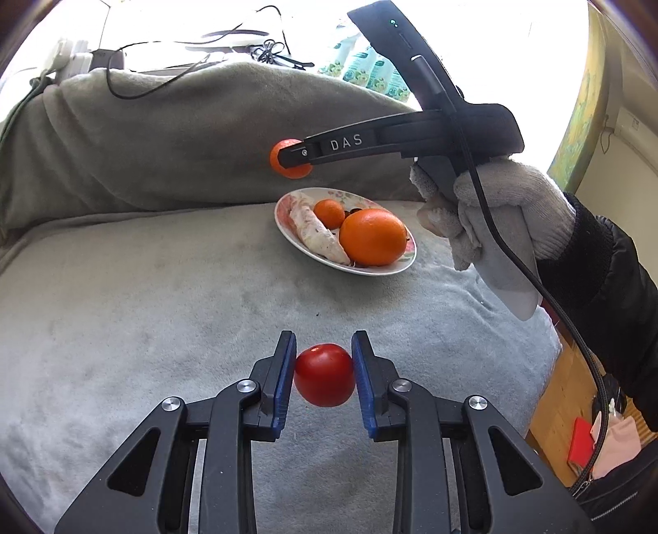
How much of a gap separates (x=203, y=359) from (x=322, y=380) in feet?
0.349

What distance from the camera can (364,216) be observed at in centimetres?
26.1

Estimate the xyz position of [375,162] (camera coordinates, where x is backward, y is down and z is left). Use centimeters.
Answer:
(-39.0, -18.7, -8.6)

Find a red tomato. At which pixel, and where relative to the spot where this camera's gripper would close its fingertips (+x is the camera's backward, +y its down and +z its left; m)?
(324, 374), offset (0.023, 0.011, 0.000)

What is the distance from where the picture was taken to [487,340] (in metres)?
0.248

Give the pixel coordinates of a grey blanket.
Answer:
[144, 296]

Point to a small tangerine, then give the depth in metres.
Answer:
[329,212], 0.274 metres

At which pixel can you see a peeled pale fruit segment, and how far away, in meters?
[316, 235], 0.255 meters

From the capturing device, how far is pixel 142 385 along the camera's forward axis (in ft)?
0.433

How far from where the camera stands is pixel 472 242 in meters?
0.148

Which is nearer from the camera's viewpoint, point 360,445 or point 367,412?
point 367,412

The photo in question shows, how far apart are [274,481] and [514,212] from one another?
8.84 inches

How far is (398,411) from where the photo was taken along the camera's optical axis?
2.78 inches

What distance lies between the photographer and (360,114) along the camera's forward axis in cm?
31.2

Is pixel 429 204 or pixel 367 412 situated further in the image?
pixel 429 204

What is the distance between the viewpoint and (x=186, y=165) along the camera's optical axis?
0.813 feet

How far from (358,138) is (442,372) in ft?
0.676

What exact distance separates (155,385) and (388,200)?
0.474m

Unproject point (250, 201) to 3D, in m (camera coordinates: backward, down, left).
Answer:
(-0.335, -0.100, 0.103)

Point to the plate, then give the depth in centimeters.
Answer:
(394,269), 26.1 centimeters

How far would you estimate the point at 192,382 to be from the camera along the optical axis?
149 millimetres

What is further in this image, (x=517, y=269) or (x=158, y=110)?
(x=158, y=110)
